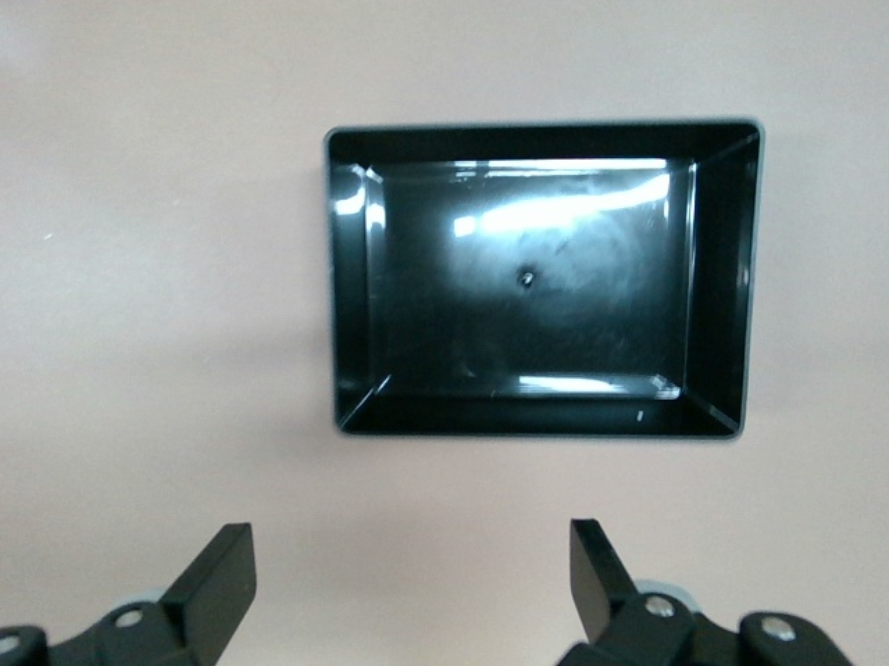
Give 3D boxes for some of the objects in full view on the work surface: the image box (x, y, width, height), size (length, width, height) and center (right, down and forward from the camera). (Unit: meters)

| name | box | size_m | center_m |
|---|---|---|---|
| black plastic tray | [326, 121, 437, 316] | [0.332, 0.247, 0.077] | [0.074, -0.042, 0.463] |

